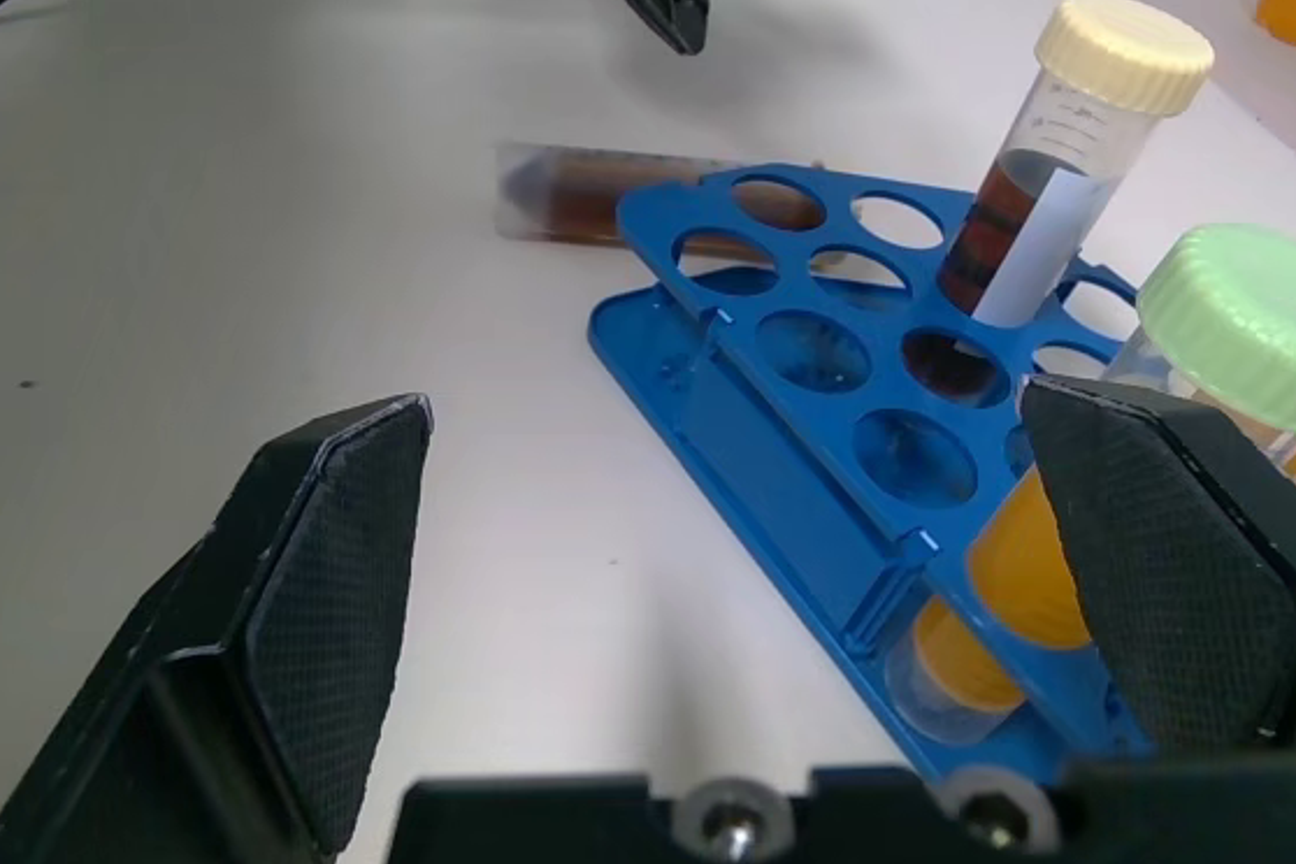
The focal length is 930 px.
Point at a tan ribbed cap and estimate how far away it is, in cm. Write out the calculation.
Position in the image: (1129, 54)
Opposite edges: (1053, 16), (1197, 88)
Span in the image = sqrt((1197 - 1053)**2 + (88 - 16)**2) = 161 px
True span ~ 3.1 cm
Distance = focal length * true span / span in the image = 930 * 3.1 / 161 = 17.9 cm
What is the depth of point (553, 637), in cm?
19.8
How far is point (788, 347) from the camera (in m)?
0.220
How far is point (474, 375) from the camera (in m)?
0.245
